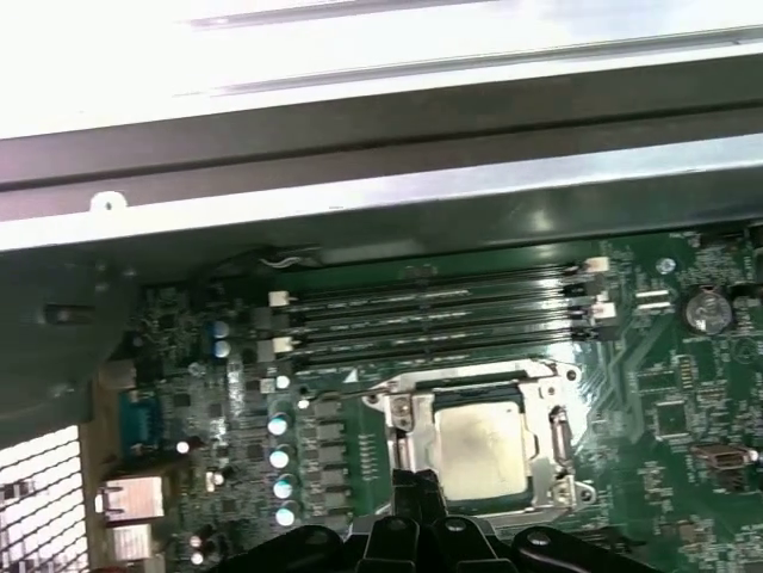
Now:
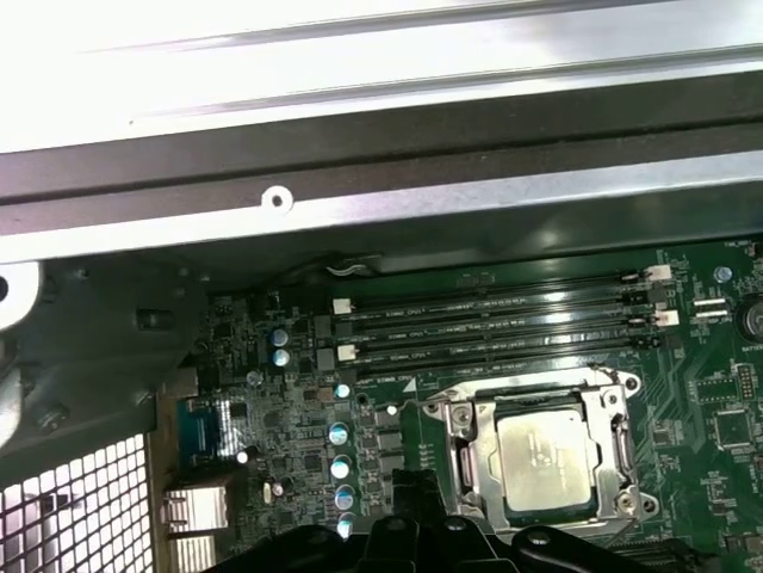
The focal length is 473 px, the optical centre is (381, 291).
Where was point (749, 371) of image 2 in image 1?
[689, 363]
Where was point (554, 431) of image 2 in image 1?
[492, 422]
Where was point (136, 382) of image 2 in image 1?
[54, 376]
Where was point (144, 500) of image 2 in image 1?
[78, 490]
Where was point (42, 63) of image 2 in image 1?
out of view
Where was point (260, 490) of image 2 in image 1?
[203, 478]
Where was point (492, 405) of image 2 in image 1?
[431, 396]
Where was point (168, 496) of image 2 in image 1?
[104, 485]
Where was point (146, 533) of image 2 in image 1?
[80, 521]
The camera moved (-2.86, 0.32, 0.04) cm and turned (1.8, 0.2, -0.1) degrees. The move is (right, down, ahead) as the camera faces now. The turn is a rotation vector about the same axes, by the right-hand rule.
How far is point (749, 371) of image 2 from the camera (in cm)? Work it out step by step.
In image 1: (689, 363)
Lens distortion: small
Corrected for the turn = (689, 363) rotated by (-1.8, -0.2, 0.1) degrees = (688, 379)
Shift in x = 688 - 749 = -61 px
Pixels from centre = 688 - 381 = 307 px
Depth = (focal length * move right - pixels from centre * move ahead) / shift = (473 * (-2.86) - 307 * 0.04) / (-61) = (-1352.78 - 12.28) / (-61) = -1365.06 / (-61) = 22.4 cm
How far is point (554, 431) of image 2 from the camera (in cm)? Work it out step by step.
In image 1: (492, 422)
Lens distortion: small
Corrected for the turn = (492, 422) rotated by (-1.8, -0.2, 0.1) degrees = (491, 438)
Shift in x = 491 - 554 = -63 px
Pixels from centre = 491 - 381 = 110 px
Depth = (focal length * move right - pixels from centre * move ahead) / shift = (473 * (-2.86) - 110 * 0.04) / (-63) = (-1352.78 - 4.4) / (-63) = -1357.18 / (-63) = 21.5 cm
